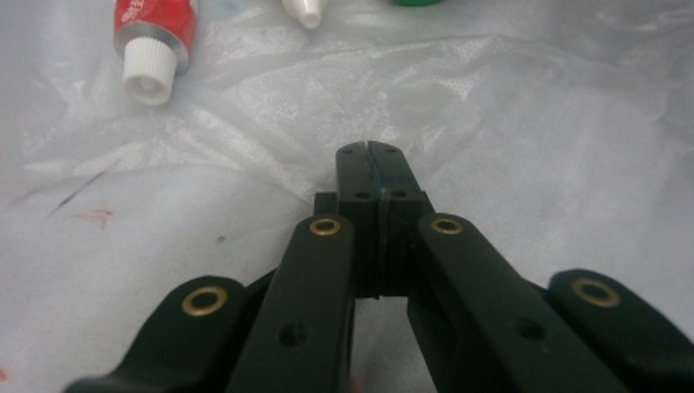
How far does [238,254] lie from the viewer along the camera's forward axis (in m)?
0.101

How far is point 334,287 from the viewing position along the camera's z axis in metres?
0.060

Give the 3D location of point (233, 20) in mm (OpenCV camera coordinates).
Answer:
(-45, -70, 139)

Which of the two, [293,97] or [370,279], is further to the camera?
[293,97]

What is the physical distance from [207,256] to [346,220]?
47 mm

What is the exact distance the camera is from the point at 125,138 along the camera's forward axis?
0.383 feet

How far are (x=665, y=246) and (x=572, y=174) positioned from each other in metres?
0.032

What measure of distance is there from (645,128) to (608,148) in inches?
0.69

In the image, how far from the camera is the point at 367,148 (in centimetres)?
10.4

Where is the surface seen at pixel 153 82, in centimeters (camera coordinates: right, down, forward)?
(-6.2, -3.6, 11.2)

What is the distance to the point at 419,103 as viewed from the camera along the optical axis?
12.3 cm

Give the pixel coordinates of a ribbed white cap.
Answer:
[149,76]

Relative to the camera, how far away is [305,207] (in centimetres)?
10.7

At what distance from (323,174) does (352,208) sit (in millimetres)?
33

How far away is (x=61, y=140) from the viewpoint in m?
0.117

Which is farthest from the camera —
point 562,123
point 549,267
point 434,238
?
point 562,123

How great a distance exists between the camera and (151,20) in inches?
4.44

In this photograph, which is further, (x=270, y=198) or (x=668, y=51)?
(x=668, y=51)
